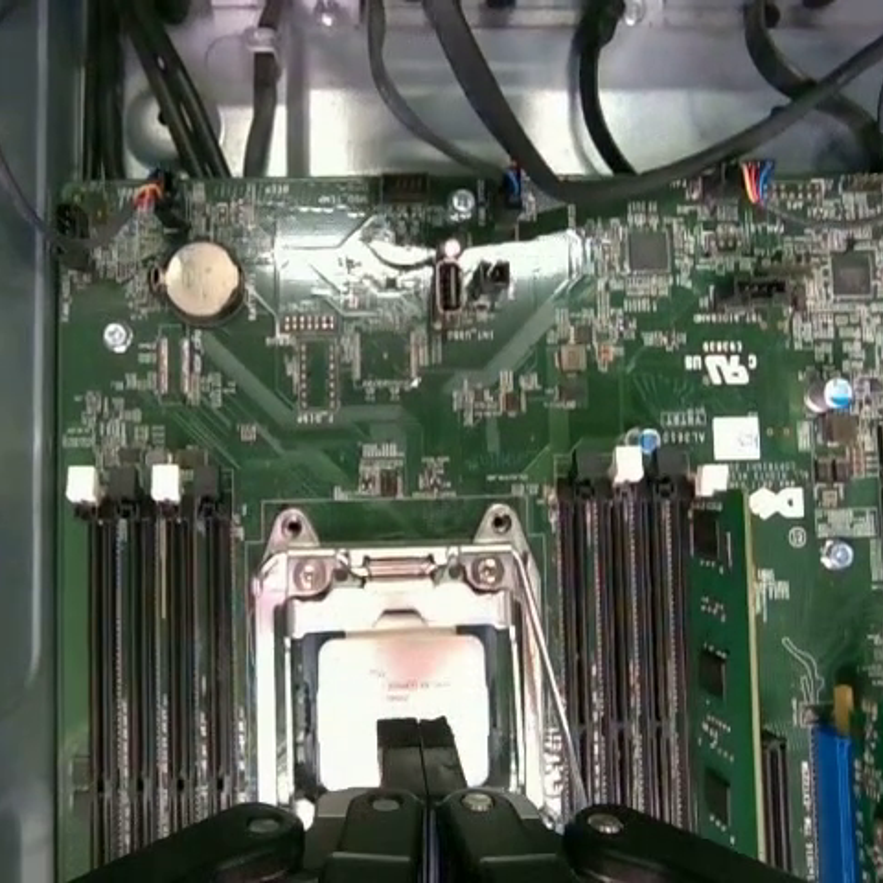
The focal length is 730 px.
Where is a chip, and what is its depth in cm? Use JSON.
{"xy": [852, 267], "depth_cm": 20.4}
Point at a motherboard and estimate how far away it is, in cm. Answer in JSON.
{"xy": [595, 488], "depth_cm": 18.8}
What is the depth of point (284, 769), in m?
0.190
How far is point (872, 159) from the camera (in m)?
0.207
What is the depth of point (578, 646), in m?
0.193
